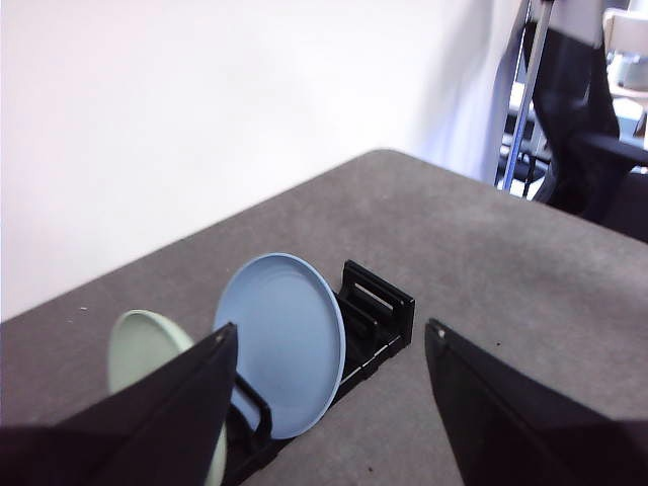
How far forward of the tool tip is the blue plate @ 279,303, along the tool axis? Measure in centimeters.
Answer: 34.9 centimeters
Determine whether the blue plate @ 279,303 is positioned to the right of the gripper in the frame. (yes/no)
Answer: no
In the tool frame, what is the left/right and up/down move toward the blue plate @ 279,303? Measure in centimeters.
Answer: 5.9 centimeters left / 17.4 centimeters down
